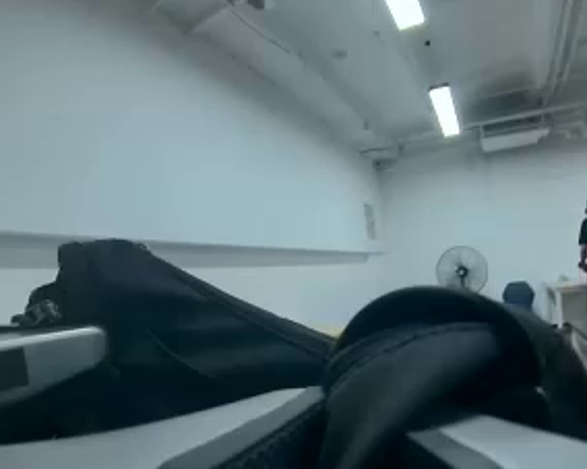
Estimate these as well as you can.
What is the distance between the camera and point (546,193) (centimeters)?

approx. 358.2 cm

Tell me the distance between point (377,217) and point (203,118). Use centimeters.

approx. 335.6 cm

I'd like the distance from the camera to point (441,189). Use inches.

approx. 176.6 in

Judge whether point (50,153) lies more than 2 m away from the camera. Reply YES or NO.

NO

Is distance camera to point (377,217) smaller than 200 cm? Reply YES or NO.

NO

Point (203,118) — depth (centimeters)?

approx. 210.9 cm

